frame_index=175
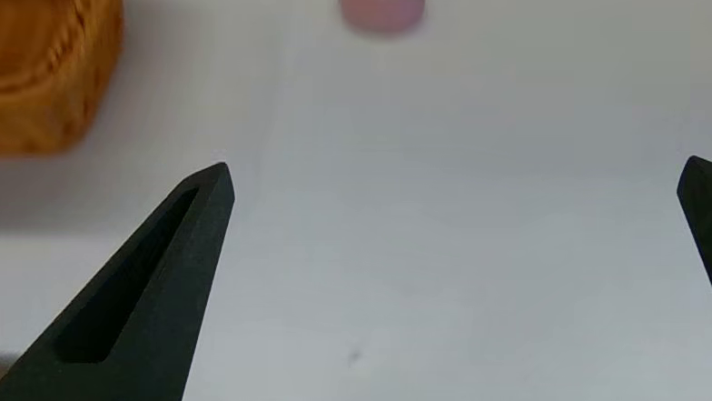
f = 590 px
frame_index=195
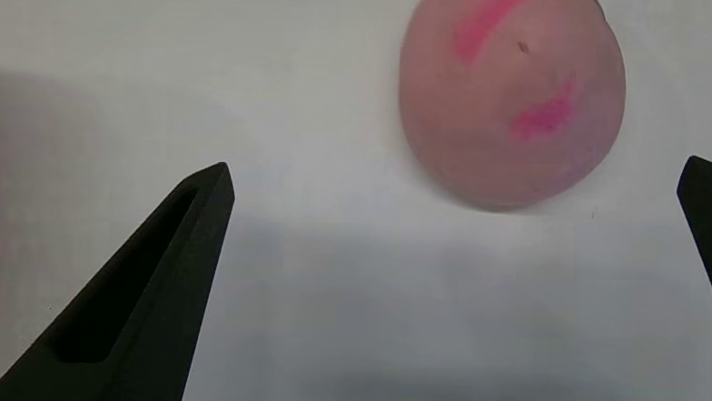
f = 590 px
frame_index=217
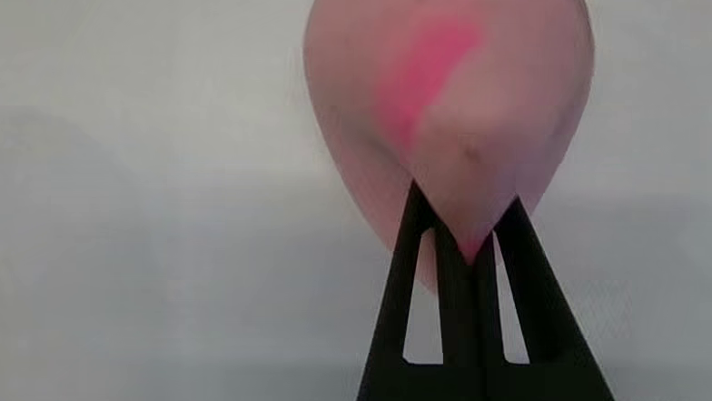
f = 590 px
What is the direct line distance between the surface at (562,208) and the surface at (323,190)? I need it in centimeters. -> 6.3 cm
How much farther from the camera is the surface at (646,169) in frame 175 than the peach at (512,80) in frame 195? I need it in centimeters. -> 21.5 cm
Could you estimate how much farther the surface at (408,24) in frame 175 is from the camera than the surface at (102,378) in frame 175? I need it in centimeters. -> 33.0 cm
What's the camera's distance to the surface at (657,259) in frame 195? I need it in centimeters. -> 17.9 cm
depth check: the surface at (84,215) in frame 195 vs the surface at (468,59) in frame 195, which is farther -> the surface at (84,215) in frame 195
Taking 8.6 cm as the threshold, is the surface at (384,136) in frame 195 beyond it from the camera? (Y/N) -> Y
